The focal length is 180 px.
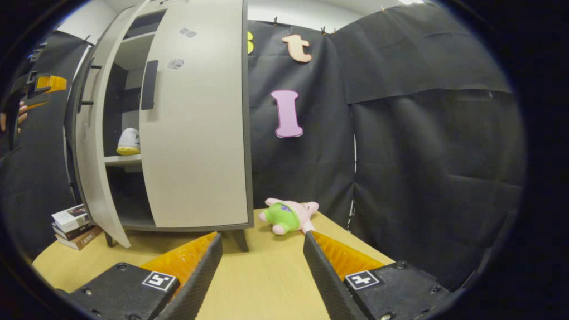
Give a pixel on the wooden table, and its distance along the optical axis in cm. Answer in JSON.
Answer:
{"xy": [257, 301], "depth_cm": 26.5}

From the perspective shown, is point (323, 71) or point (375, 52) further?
point (323, 71)

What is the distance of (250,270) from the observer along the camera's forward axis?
1.236 feet

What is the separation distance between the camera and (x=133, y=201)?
17.96 inches

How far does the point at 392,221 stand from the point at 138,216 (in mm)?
1230

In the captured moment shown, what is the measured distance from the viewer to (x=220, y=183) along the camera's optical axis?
15.77 inches

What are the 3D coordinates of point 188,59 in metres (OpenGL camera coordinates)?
(-0.217, 0.282, -0.321)

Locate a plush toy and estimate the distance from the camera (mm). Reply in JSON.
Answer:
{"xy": [288, 216], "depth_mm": 616}

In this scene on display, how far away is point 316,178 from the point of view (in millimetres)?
1064

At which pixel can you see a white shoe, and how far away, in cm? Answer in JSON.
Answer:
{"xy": [129, 141], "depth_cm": 31.6}

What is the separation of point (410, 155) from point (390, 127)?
8.04 inches

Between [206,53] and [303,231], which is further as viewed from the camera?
[303,231]

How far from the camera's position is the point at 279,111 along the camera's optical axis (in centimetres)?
92.0

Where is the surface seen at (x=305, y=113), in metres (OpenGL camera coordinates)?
(0.130, 0.306, -1.007)

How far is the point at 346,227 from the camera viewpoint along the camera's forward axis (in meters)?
1.218

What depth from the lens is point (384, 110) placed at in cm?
86.9

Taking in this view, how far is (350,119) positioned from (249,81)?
0.682m

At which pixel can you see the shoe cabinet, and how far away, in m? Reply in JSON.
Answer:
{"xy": [168, 122], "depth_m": 0.328}

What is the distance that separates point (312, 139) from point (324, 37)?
3.126ft

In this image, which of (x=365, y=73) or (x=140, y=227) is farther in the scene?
(x=365, y=73)

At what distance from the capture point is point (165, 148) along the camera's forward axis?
0.333 meters
